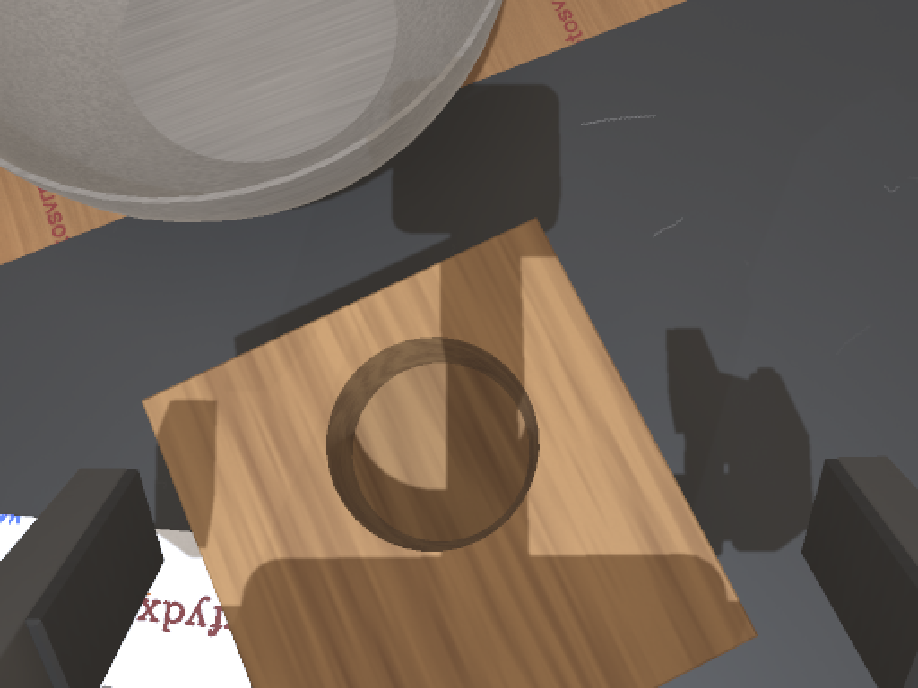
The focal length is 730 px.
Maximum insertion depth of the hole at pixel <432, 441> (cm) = 3
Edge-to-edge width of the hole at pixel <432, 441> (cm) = 4
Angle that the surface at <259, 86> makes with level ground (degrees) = 0
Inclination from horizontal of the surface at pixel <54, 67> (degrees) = 43
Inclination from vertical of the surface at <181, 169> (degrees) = 52
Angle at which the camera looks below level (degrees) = 78
